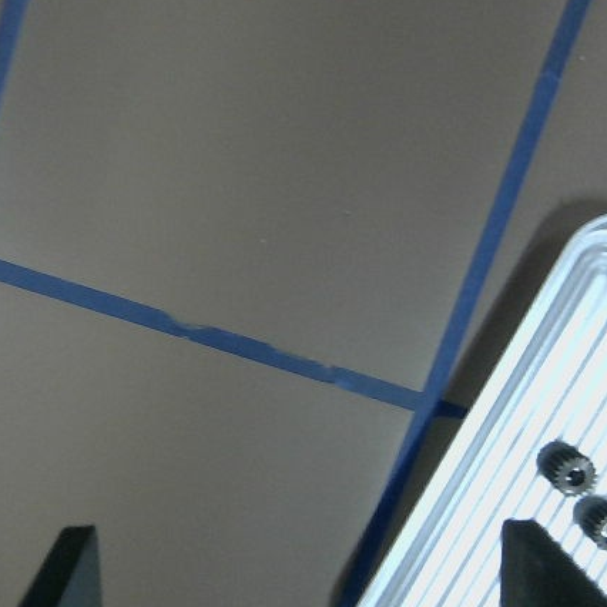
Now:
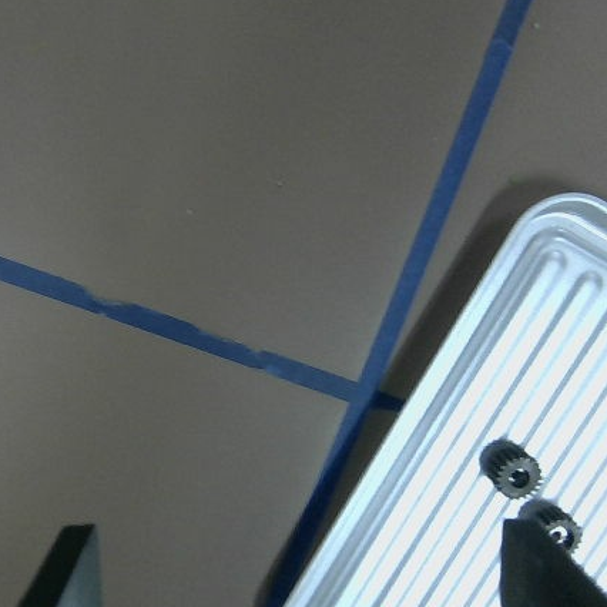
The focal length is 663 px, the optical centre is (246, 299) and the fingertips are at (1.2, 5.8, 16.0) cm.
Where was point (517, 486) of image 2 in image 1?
[574, 484]
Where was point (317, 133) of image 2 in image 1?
[379, 165]
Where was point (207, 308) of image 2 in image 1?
[281, 329]
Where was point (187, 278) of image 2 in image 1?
[262, 302]
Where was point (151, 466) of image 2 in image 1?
[230, 476]
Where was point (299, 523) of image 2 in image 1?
[369, 526]
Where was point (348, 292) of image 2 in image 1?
[411, 310]
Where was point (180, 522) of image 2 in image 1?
[258, 527]
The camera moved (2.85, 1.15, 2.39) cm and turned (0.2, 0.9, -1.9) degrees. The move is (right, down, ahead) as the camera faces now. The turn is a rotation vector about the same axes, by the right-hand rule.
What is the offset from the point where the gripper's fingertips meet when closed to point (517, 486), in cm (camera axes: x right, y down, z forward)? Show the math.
In image 1: (574, 484)
Lens distortion: small
Corrected for the turn = (574, 484) rotated by (-0.2, -0.9, 1.9) degrees = (555, 496)
Parallax in x = 555 − 517 = 38 px
Pixels from centre = 555 − 246 = 309 px
Depth = (focal length × move right − pixels from centre × move ahead) ÷ parallax = (663 × 2.85 − 309 × 2.39) ÷ 38 = (1889.55 − 738.51) ÷ 38 = 1151.04 ÷ 38 = 30.3 cm
Right of the camera = (x − centre x) × depth ÷ focal length = (517 − 246) × 30.3 ÷ 663 = 12.4 cm
Down from the camera = (y − centre y) × depth ÷ focal length = (486 − 299) × 30.3 ÷ 663 = 8.5 cm
From the fingertips = (right, down, depth) − fingertips = (12.4, 8.5, 30.3) − (1.2, 5.8, 16.0) = (11.2, 2.7, 14.3) cm
If I closed now, would that point be between the fingertips? no
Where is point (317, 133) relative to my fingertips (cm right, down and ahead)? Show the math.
In image 1: (379, 165)
Lens distortion: small
Corrected for the turn = (379, 165) rotated by (-0.2, -0.9, 1.9) degrees = (372, 172)
Parallax in x = 372 − 317 = 55 px
Pixels from centre = 372 − 246 = 126 px
Depth = (focal length × move right − pixels from centre × move ahead) ÷ parallax = (663 × 2.85 − 126 × 2.39) ÷ 55 = (1889.55 − 301.14) ÷ 55 = 1588.41 ÷ 55 = 28.9 cm
Right of the camera = (x − centre x) × depth ÷ focal length = (317 − 246) × 28.9 ÷ 663 = 3.1 cm
Down from the camera = (y − centre y) × depth ÷ focal length = (133 − 299) × 28.9 ÷ 663 = -7.2 cm
From the fingertips = (right, down, depth) − fingertips = (3.1, -7.2, 28.9) − (1.2, 5.8, 16.0) = (1.9, -13.0, 12.9) cm
If I closed now, would that point be between the fingertips? no
